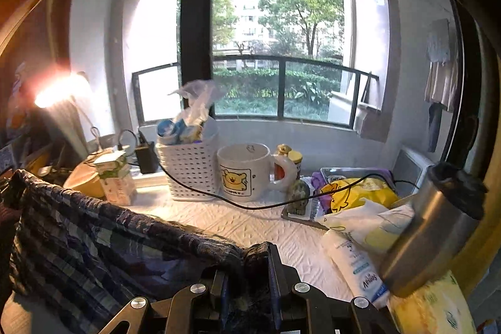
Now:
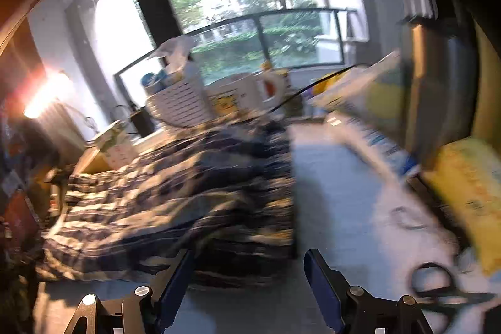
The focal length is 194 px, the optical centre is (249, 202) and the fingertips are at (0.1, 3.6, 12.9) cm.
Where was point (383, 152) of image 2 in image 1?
[361, 281]
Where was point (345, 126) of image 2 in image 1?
[337, 249]
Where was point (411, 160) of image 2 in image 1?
[383, 287]
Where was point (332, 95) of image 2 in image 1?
[339, 222]
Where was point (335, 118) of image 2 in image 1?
[331, 236]
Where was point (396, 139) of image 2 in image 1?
[378, 265]
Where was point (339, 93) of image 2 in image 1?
[346, 222]
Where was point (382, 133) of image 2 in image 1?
[367, 259]
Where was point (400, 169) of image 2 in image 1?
[370, 298]
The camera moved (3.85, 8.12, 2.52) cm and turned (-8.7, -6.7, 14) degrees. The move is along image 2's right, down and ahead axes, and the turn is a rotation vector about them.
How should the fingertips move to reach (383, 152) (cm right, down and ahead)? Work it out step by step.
Match in image 1: (361, 281)
Lens distortion: too large to triangulate
Depth by eye: about 16.1 cm
Right of the camera: about 13.9 cm
Down from the camera: about -5.2 cm
Offset = (right, down, depth) - fingertips = (13.9, -5.2, 16.1) - (0.1, 3.6, 12.9) = (13.8, -8.8, 3.2) cm
Would the fingertips close on that exact spot? no
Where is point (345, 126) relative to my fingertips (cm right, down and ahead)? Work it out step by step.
Match in image 1: (337, 249)
Lens distortion: too large to triangulate
Depth by eye: about 19.0 cm
Right of the camera: about 11.1 cm
Down from the camera: about -8.6 cm
Offset = (right, down, depth) - fingertips = (11.1, -8.6, 19.0) - (0.1, 3.6, 12.9) = (11.0, -12.2, 6.1) cm
Would the fingertips close on that exact spot? no
